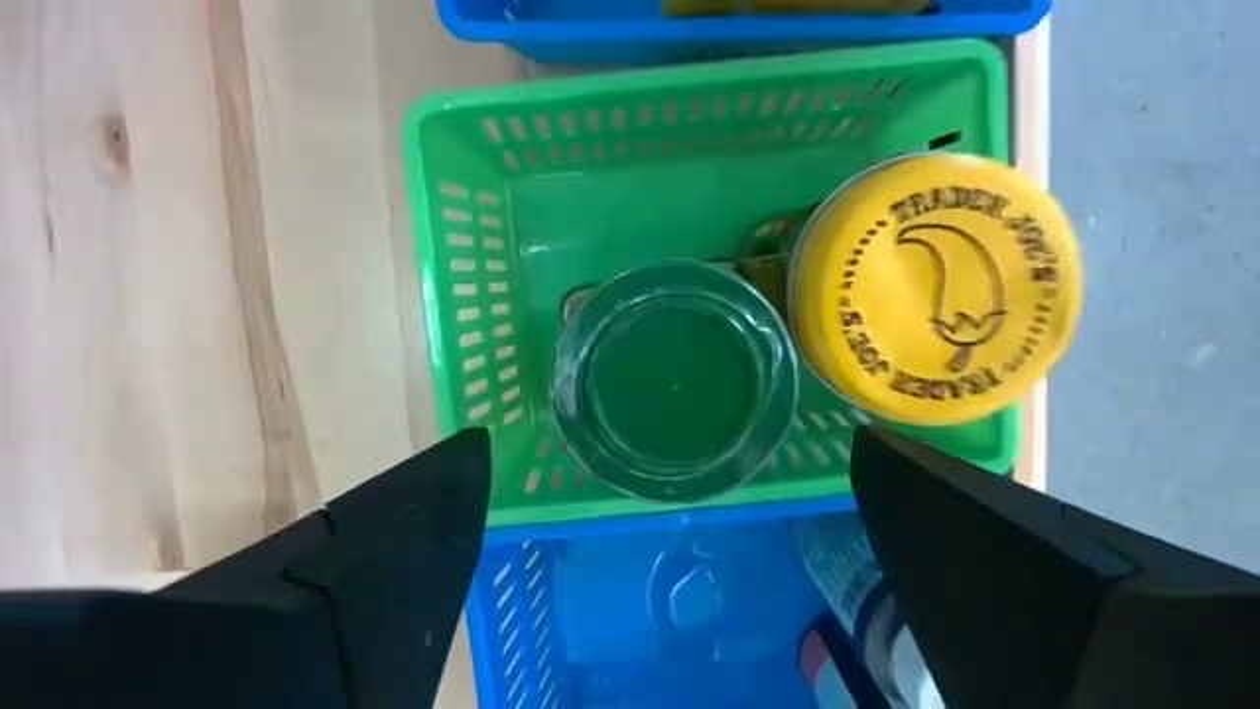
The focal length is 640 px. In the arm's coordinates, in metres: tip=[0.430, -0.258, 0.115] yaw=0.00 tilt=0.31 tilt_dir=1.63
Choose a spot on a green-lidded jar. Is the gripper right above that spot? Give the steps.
Green-lidded jar: pixel (672, 379)
Going straight down, the gripper lands at: (686, 451)
Error right in the picture ≈ -0.003 m
Error up in the picture ≈ 0.013 m
Picture right, in the arm's axes = (cos(yaw), sin(yaw)) = (cos(0.00), sin(0.00)) = (1.000, 0.000)
Picture up, in the arm's axes = (-sin(yaw), cos(yaw)) = (0.000, 1.000)
Move = error right × picture right + error up × picture up = -0.003 × (1.000, 0.000) + 0.013 × (0.000, 1.000) = (-0.003, 0.013) m
Goal = tip + move = (0.430, -0.258) + (-0.003, 0.013) = (0.427, -0.245) m
Length of the move = √((-0.003)² + 0.013²) = 0.013 m
Lined up (within 0.02 m)? 0.013 < 0.02, so yes
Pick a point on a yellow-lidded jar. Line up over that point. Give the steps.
Yellow-lidded jar: pixel (938, 290)
Going straight down, the gripper lands at: (686, 451)
Error right in the picture ≈ 0.043 m
Error up in the picture ≈ 0.029 m
Picture right, in the arm's axes = (cos(yaw), sin(yaw)) = (cos(0.00), sin(0.00)) = (1.000, 0.000)
Picture up, in the arm's axes = (-sin(yaw), cos(yaw)) = (0.000, 1.000)
Move = error right × picture right + error up × picture up = 0.043 × (1.000, 0.000) + 0.029 × (0.000, 1.000) = (0.043, 0.029) m
Goal = tip + move = (0.430, -0.258) + (0.043, 0.029) = (0.473, -0.229) m
Length of the move = √(0.043² + 0.029²) = 0.052 m
Lined up before the move (within 0.02 m)? 0.052 ≥ 0.02, so no
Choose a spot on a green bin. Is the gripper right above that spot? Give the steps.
Green bin: pixel (457, 235)
Going straight down, the gripper lands at: (686, 451)
Error right in the picture ≈ -0.059 m
Error up in the picture ≈ 0.047 m
Picture right, in the arm's axes = (cos(yaw), sin(yaw)) = (cos(0.00), sin(0.00)) = (1.000, 0.000)
Picture up, in the arm's axes = (-sin(yaw), cos(yaw)) = (0.000, 1.000)
Move = error right × picture right + error up × picture up = -0.059 × (1.000, 0.000) + 0.047 × (0.000, 1.000) = (-0.059, 0.047) m
Goal = tip + move = (0.430, -0.258) + (-0.059, 0.047) = (0.371, -0.211) m
Length of the move = √((-0.059)² + 0.047²) = 0.075 m
Lined up (within 0.02 m)? 0.075 ≥ 0.02, so no
